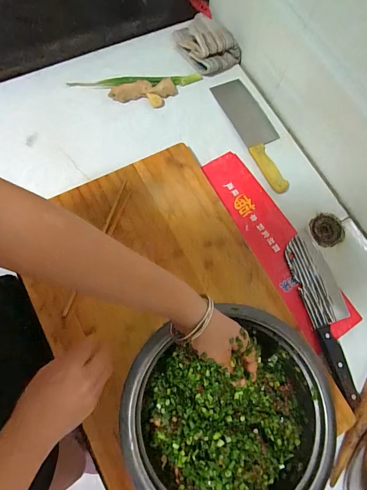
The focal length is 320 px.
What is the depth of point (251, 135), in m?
0.67
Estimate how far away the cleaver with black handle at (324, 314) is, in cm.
56.2
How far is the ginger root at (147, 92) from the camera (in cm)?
66.8
